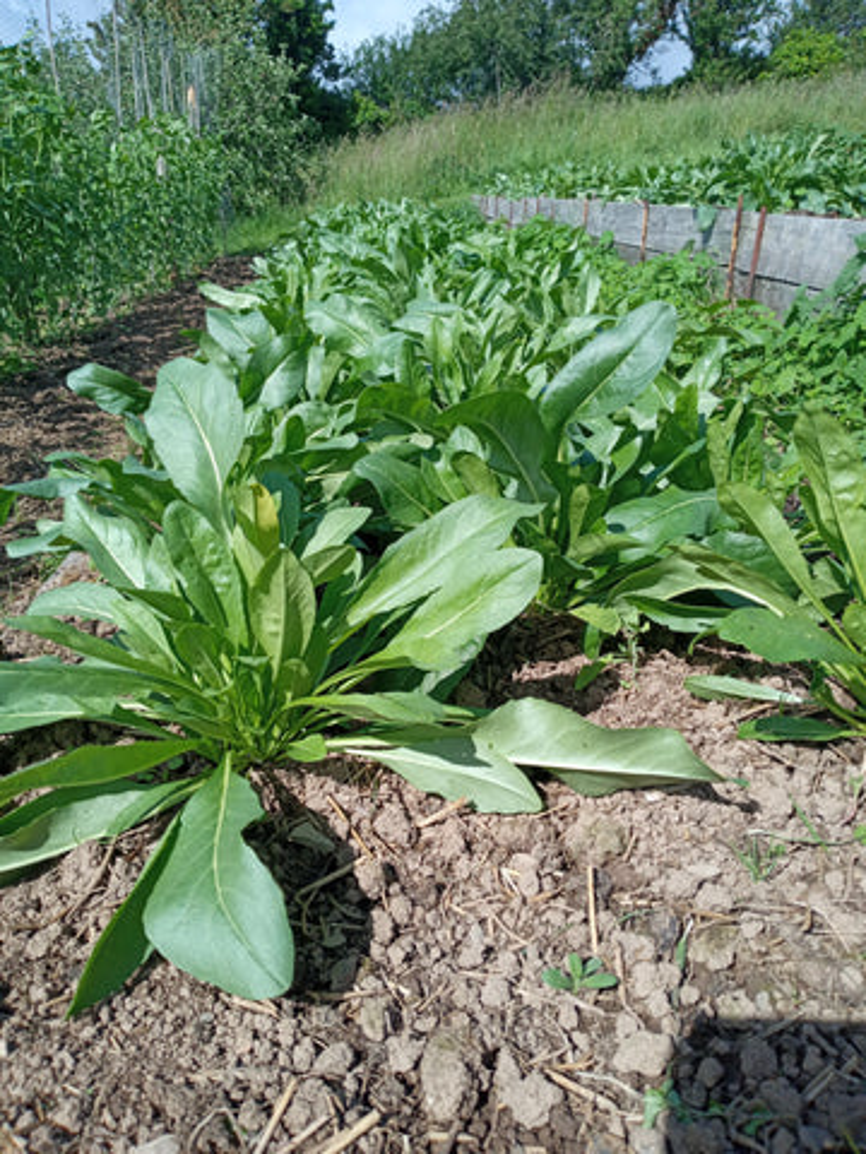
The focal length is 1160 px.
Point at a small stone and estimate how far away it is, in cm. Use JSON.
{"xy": [443, 1078], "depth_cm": 69.4}
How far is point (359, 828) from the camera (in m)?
0.81
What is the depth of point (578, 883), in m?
0.77
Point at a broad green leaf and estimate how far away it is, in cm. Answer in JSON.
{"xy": [590, 748], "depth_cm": 78.2}
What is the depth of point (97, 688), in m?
0.80
